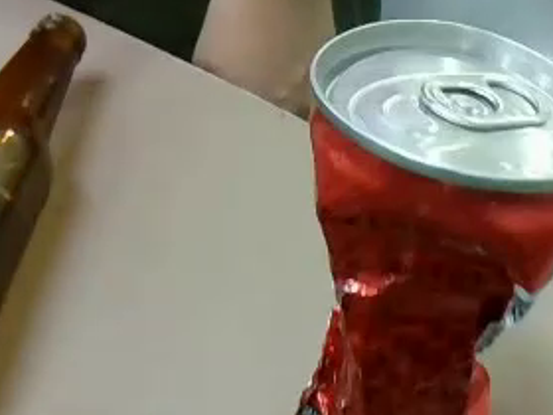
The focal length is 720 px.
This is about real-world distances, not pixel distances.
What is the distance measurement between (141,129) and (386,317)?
0.211 m

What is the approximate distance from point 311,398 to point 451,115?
0.289 feet

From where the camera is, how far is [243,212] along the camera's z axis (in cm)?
26.6

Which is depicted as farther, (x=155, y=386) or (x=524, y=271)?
(x=155, y=386)

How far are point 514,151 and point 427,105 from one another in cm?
1.6

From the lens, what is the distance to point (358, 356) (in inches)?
5.02

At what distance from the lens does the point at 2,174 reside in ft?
0.800

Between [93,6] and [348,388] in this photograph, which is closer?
[348,388]

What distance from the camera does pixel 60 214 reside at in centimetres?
28.0

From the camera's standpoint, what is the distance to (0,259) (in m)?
0.237

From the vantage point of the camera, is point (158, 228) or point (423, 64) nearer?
point (423, 64)

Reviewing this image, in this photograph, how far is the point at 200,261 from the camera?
25.2 cm

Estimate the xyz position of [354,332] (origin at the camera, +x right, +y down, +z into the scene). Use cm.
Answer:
(1.4, 2.2, 12.5)

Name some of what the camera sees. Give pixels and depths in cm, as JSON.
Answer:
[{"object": "red can", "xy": [423, 340], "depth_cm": 12.1}]

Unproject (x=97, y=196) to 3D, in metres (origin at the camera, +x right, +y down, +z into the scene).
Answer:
(-0.072, -0.005, 0.283)

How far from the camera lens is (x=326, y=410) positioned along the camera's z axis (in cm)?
15.7

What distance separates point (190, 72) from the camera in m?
0.331

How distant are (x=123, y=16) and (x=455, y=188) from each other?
37.4 cm
